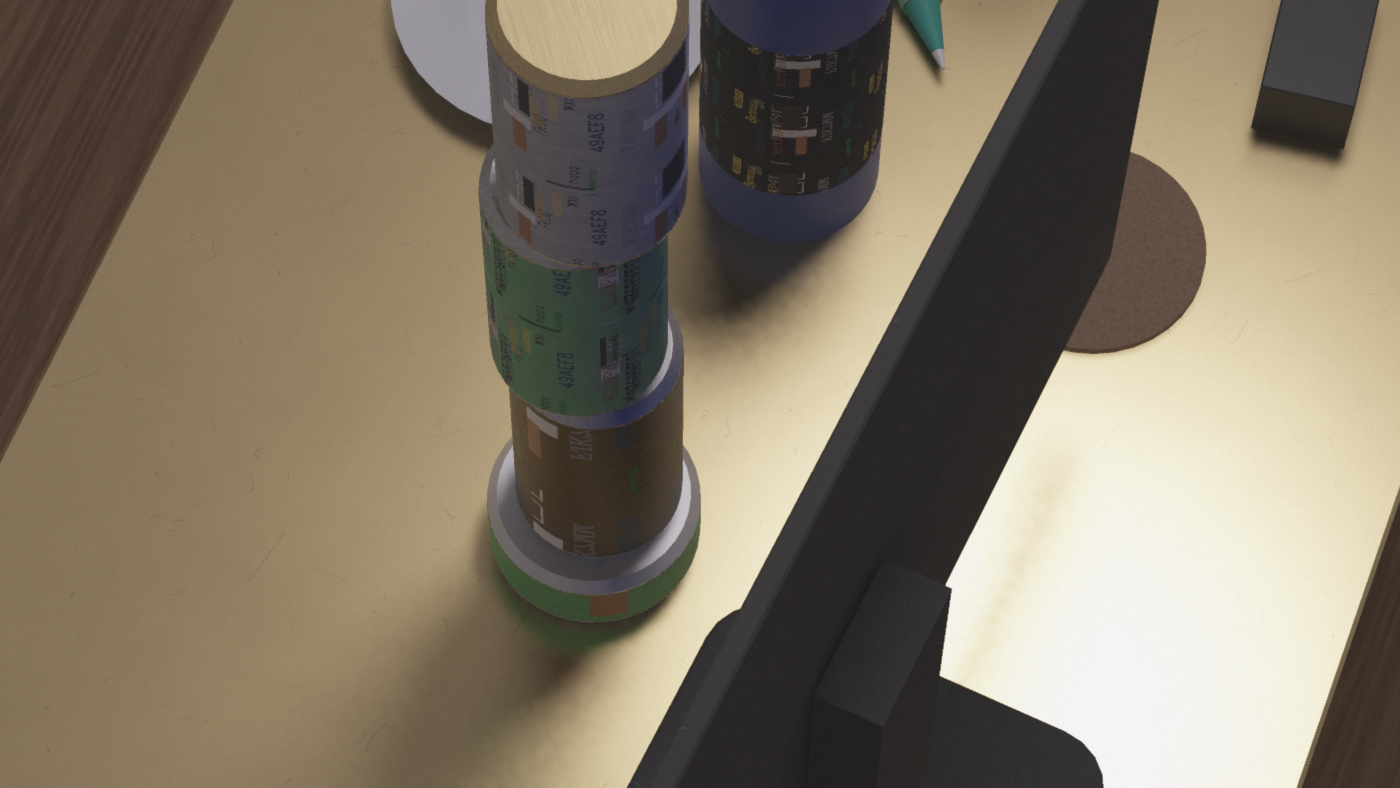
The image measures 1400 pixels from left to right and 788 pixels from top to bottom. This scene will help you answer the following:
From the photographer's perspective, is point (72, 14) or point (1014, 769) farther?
point (72, 14)

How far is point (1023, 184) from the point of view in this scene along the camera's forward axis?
142.6 cm

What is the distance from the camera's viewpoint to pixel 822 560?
4.436 feet

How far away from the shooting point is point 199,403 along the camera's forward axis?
1.80 m

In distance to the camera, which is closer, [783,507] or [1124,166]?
[1124,166]

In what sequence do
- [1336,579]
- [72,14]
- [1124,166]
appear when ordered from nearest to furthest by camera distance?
1. [1124,166]
2. [1336,579]
3. [72,14]

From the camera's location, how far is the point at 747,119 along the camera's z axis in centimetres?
175.5

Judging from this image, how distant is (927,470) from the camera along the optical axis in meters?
1.49

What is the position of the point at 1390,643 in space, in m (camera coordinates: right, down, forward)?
(0.400, 0.145, 2.552)

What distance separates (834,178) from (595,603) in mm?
204

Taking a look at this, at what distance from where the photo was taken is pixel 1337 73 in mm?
1834

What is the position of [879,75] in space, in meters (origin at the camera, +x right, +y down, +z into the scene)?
(0.071, -0.127, 1.753)

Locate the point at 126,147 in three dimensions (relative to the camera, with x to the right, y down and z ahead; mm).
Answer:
(-351, -151, 2695)

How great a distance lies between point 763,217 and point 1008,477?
149 millimetres

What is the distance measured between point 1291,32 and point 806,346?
24.4 cm

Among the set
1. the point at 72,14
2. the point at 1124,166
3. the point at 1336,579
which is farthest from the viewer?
the point at 72,14

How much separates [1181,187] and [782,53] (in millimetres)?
226

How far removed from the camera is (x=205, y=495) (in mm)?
1781

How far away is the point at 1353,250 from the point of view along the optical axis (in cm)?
183.6

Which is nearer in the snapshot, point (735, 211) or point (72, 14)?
point (735, 211)

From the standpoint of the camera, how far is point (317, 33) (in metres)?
1.88

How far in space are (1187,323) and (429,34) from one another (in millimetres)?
342

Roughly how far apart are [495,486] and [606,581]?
0.199ft
